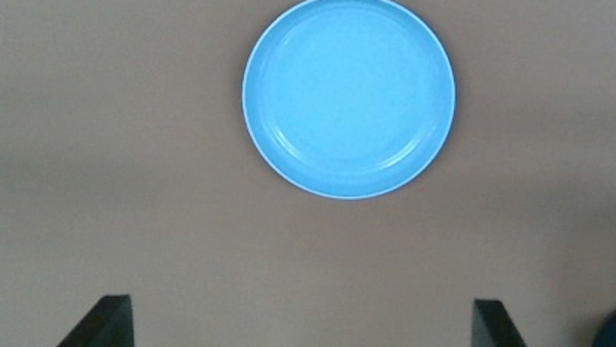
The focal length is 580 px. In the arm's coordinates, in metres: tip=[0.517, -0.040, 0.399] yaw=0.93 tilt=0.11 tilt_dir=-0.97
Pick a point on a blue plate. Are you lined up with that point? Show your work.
Blue plate: pixel (347, 82)
Spot straight below the gripper: (344, 76)
Error right in the picture ≈ 0.003 m
Error up in the picture ≈ -0.007 m
Picture right, in the arm's axes = (cos(yaw), sin(yaw)) = (cos(0.93), sin(0.93)) = (0.598, 0.802)
Picture up, in the arm's axes = (-sin(yaw), cos(yaw)) = (-0.802, 0.598)
Move = error right × picture right + error up × picture up = 0.003 × (0.598, 0.802) + (-0.007) × (-0.802, 0.598) = (0.007, -0.002) m
New position = tip + move = (0.517, -0.040) + (0.007, -0.002) = (0.524, -0.042) m
Distance to move = √(0.007² + (-0.002)²) = 0.007 m
Lined up (within 0.02 m)? 0.007 < 0.02, so yes
